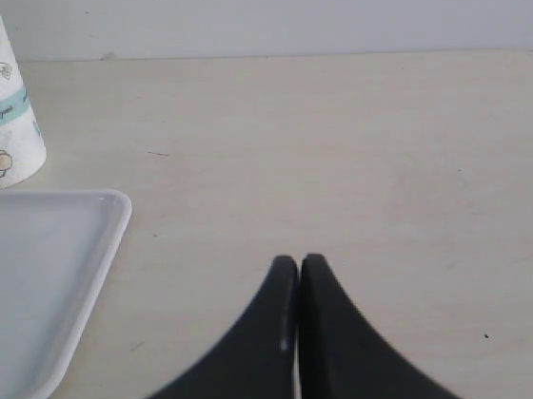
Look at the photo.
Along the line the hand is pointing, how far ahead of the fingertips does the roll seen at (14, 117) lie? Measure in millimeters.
293 millimeters
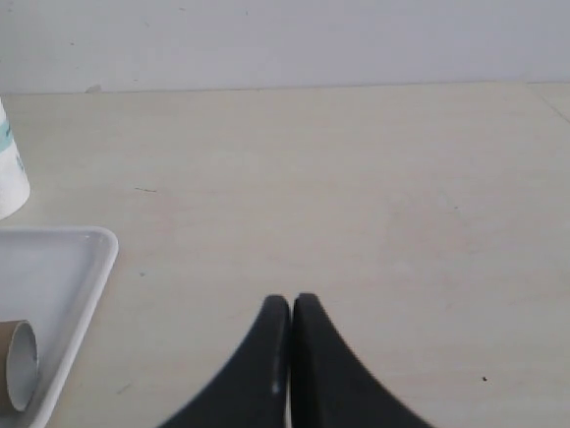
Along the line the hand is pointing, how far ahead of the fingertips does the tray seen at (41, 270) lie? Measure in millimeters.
225 millimeters
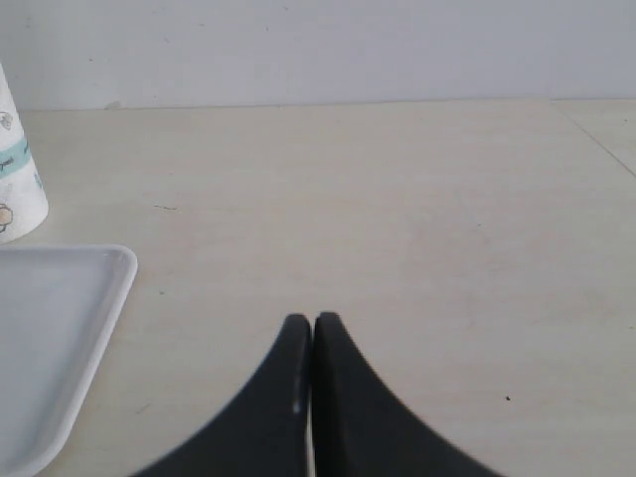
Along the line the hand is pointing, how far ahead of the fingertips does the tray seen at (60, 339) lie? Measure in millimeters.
179 millimeters
